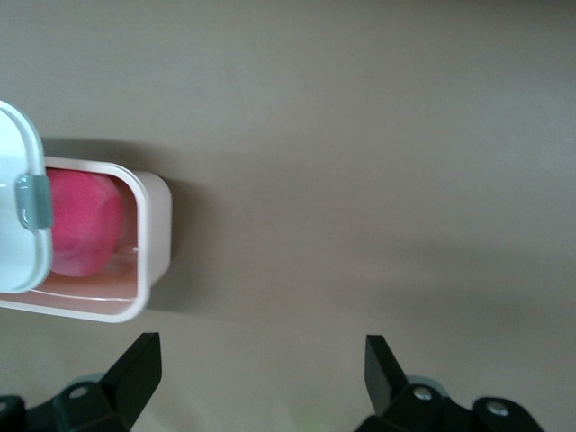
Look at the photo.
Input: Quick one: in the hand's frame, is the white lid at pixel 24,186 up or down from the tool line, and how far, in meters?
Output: Up 0.07 meters.
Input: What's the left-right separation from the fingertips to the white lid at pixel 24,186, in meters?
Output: Left 0.30 meters.
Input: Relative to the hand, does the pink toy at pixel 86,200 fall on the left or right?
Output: Left.
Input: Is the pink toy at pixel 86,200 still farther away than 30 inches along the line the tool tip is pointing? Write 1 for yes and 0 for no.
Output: 0
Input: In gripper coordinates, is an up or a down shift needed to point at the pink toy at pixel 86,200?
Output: Up.
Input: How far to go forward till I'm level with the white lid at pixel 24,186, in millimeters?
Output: Roughly 255 millimeters.
